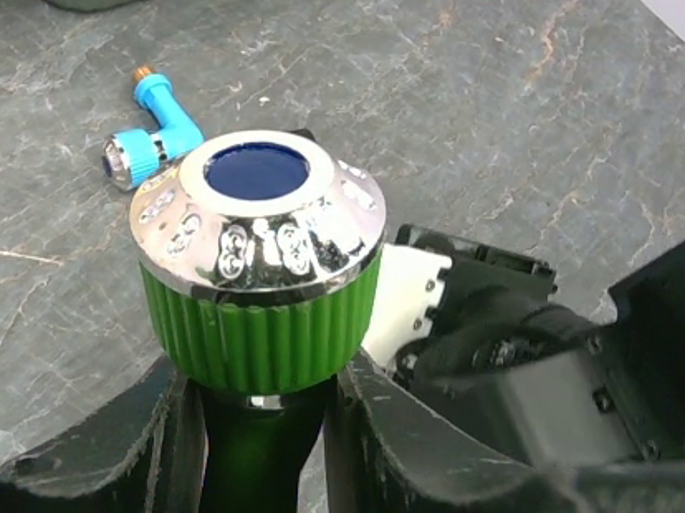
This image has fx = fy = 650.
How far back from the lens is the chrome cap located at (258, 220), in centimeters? 8.7
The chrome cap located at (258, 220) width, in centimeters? 3.7
